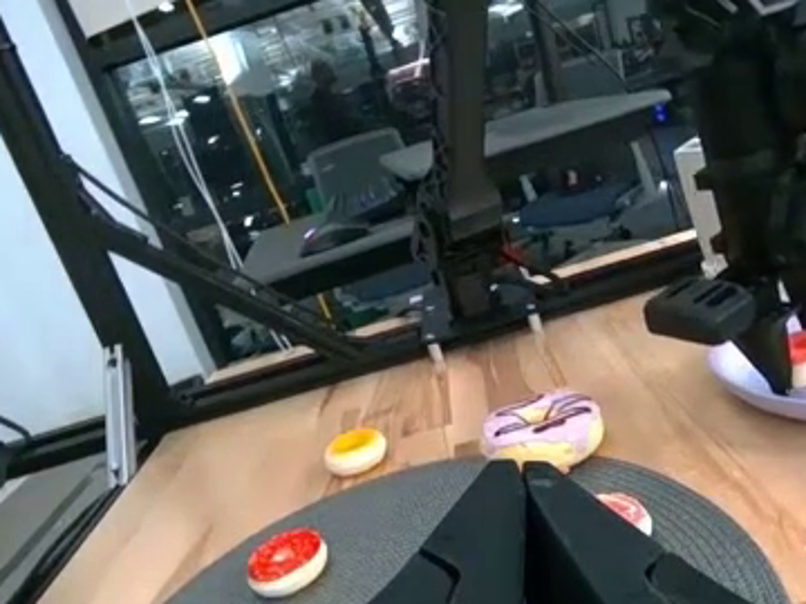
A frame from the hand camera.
finger-to-donut at (542, 430) gap	36.7 cm
